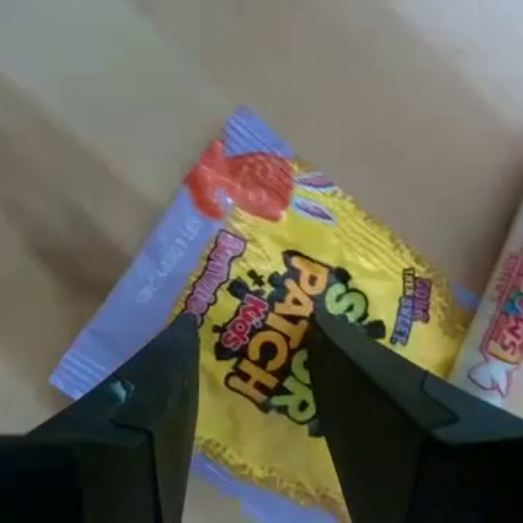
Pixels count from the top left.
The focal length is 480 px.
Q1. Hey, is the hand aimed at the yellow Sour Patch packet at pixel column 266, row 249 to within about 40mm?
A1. Yes

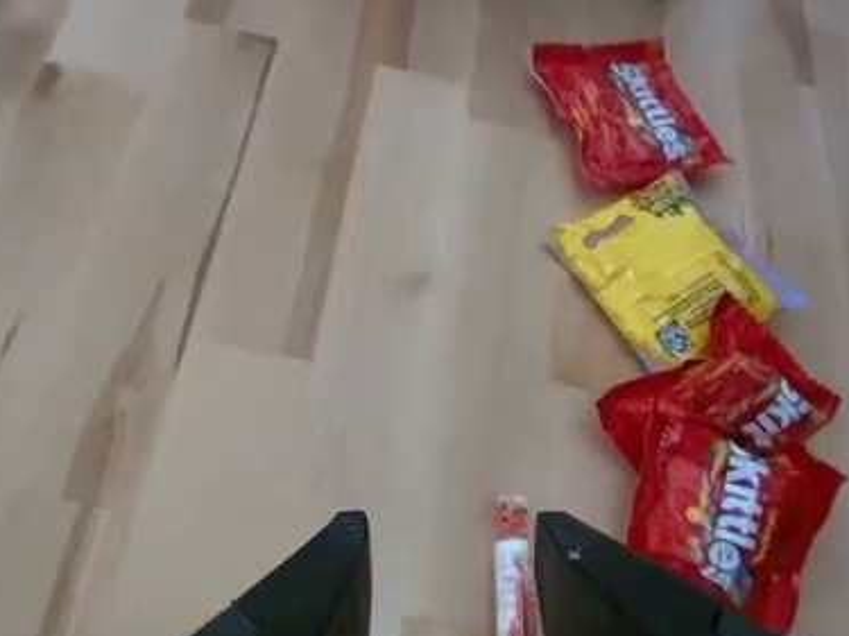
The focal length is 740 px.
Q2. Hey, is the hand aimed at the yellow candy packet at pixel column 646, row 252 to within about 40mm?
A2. No

